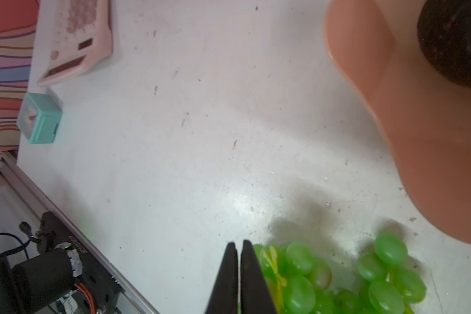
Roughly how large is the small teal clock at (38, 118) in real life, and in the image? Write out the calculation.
Real size ~ 8.0 cm
Edge pixels: (31, 143), (46, 94)
Size in pixels = sqrt((46 - 31)**2 + (143 - 94)**2) = 51 px
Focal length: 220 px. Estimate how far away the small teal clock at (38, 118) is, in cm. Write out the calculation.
Distance from the camera = focal length * real size / size in pixels = 220 * 8.0 / 51 = 34.5 cm
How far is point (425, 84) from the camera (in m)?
0.13
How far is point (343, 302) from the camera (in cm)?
15.8
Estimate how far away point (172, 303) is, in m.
0.26
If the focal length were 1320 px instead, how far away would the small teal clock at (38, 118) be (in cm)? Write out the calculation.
Distance from the camera = focal length * real size / size in pixels = 1320 * 8.0 / 51 = 207.1 cm
